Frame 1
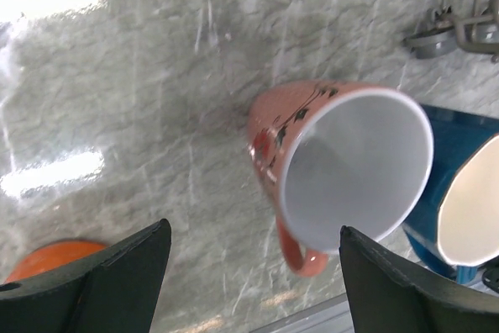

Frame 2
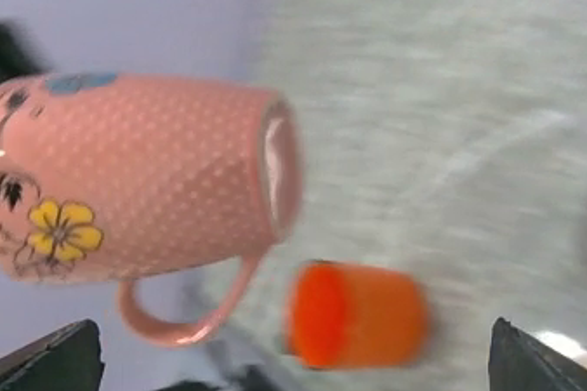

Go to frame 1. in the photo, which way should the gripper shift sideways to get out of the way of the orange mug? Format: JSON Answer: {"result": "left"}
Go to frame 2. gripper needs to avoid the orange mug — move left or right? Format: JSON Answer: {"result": "right"}
